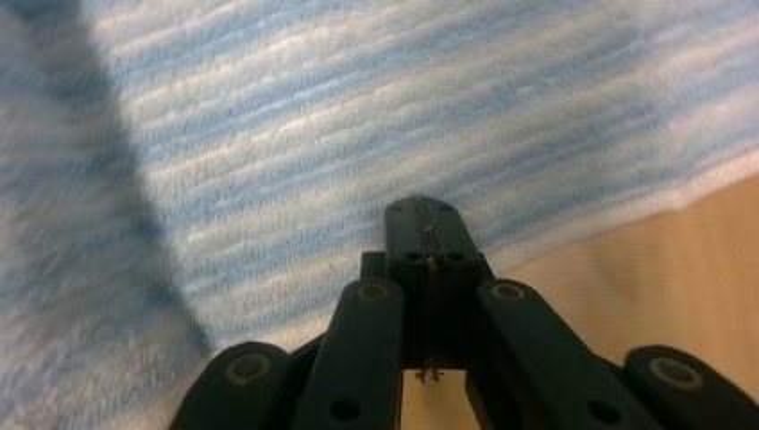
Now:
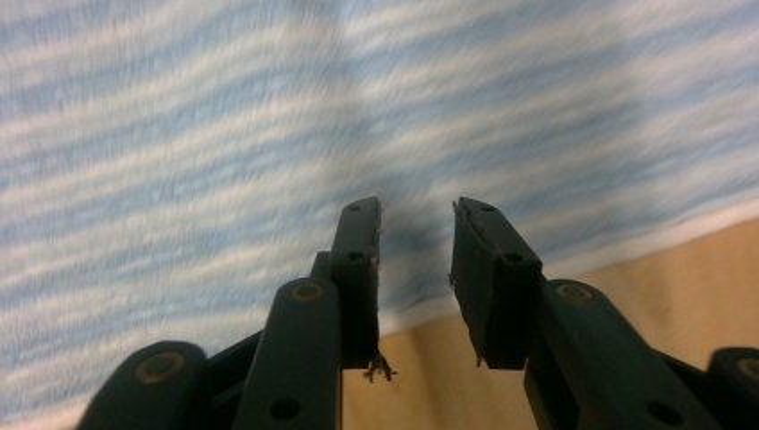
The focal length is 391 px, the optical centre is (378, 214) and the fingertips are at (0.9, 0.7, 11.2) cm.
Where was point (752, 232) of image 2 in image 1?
[754, 190]
